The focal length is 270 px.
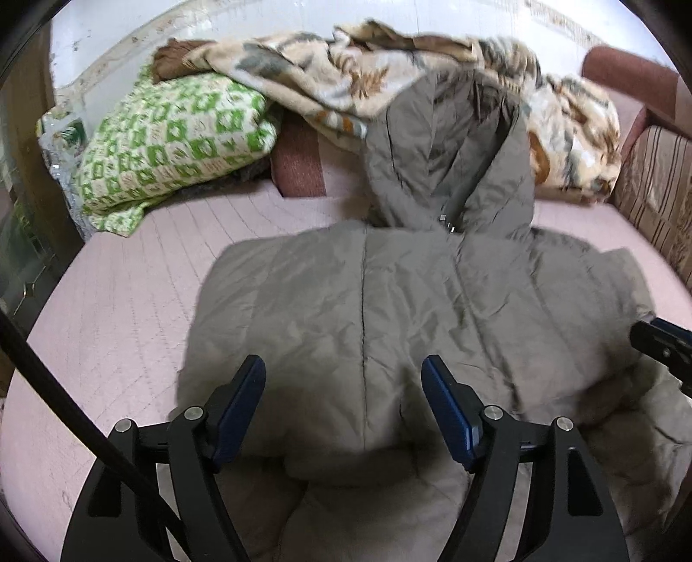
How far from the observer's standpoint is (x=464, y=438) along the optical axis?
6.7cm

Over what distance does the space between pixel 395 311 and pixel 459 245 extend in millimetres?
99

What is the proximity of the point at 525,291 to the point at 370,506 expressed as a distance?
17.9 cm

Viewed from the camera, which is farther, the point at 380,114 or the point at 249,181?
the point at 249,181

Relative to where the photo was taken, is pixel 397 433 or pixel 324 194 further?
pixel 324 194

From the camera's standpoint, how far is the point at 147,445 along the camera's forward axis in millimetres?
55

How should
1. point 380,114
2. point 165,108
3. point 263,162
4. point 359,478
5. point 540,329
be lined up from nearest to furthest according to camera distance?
point 359,478
point 540,329
point 380,114
point 165,108
point 263,162

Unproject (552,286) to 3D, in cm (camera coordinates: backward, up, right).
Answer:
(-17.0, 0.2, 17.0)

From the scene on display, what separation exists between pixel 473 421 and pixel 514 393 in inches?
2.78

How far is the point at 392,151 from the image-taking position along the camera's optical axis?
0.849ft

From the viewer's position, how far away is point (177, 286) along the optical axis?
28.9cm

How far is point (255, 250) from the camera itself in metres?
0.217

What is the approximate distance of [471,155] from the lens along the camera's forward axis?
13.10 inches

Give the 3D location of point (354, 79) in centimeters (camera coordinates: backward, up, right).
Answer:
(-32.6, 33.1, 1.6)

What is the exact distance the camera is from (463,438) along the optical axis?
67 mm

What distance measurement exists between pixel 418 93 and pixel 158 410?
0.419 meters

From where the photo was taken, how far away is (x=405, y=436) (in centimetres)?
11.6
